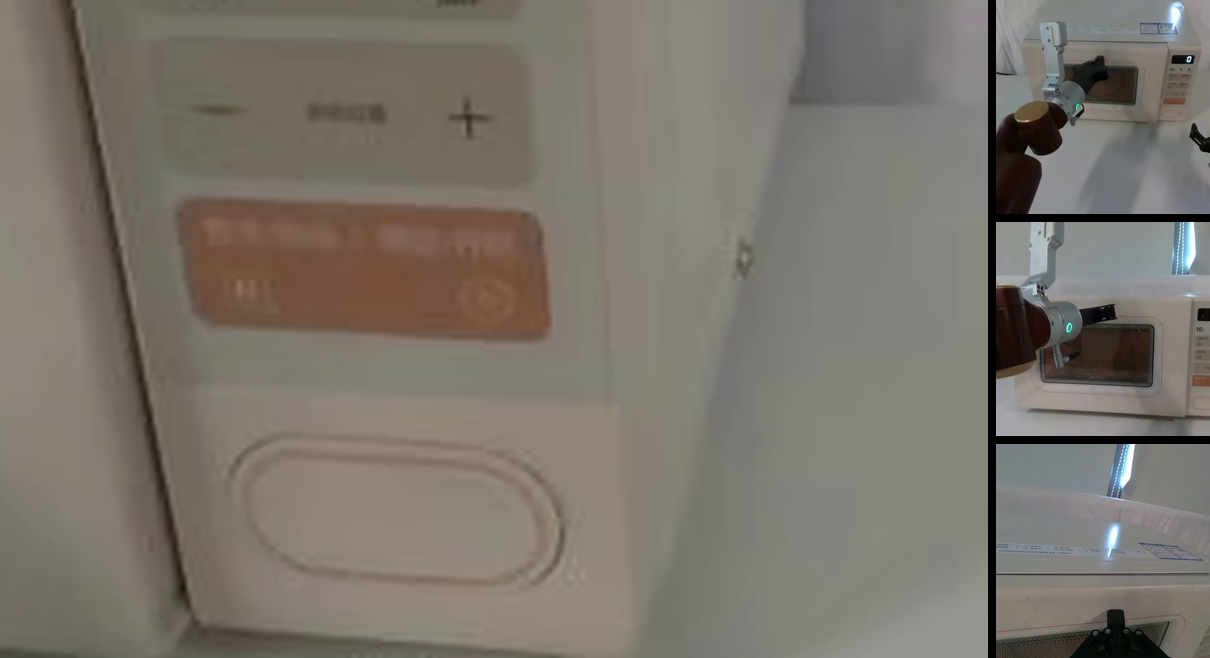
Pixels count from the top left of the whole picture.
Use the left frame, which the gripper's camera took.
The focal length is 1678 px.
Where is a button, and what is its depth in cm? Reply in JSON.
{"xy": [400, 511], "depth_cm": 27.7}
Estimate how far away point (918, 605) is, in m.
0.317
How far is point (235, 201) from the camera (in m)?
0.256
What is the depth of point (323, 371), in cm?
26.7
